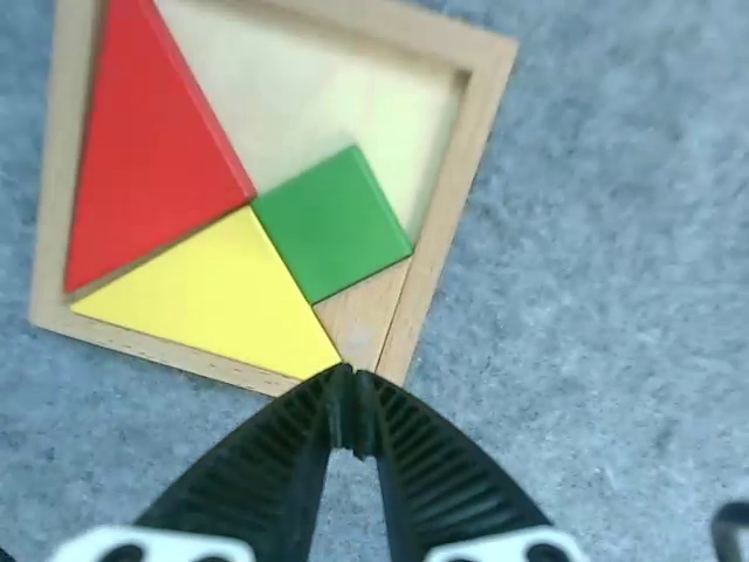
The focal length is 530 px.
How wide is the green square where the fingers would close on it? I'd estimate 4 cm.
